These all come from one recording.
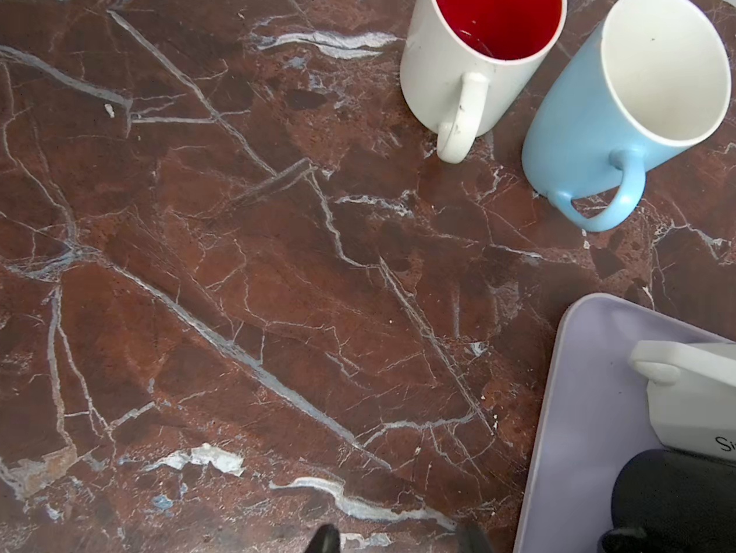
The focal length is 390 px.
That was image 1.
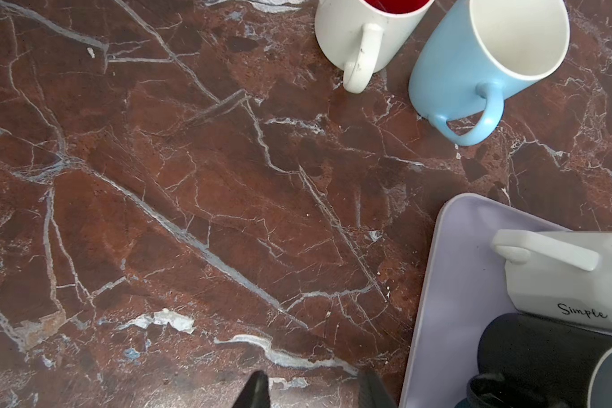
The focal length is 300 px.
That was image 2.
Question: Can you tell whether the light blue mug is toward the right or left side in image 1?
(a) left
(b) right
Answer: (b)

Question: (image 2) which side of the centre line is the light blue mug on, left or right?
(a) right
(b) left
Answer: (a)

